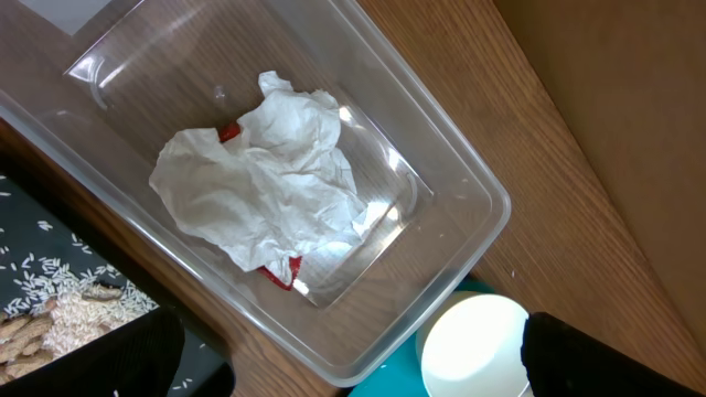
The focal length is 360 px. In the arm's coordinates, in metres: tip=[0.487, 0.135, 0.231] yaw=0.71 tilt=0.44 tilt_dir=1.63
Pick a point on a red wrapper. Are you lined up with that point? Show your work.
Red wrapper: pixel (294, 266)
Spot straight below the gripper: (287, 220)
Offset right in the image ~ 0.006 m
Offset up in the image ~ -0.037 m
Image right, in the arm's axes = (cos(yaw), sin(yaw)) = (cos(0.71), sin(0.71)) = (0.758, 0.652)
Image up, in the arm's axes = (-sin(yaw), cos(yaw)) = (-0.652, 0.758)
Move = offset right * image right + offset up * image up = 0.006 * (0.758, 0.652) + (-0.037) * (-0.652, 0.758) = (0.029, -0.024) m
Goal = tip + move = (0.487, 0.135) + (0.029, -0.024) = (0.516, 0.111) m
Distance to move = sqrt(0.029**2 + (-0.024)**2) = 0.038 m
Lined up (within 0.02 m)? 0.038 >= 0.02, so no
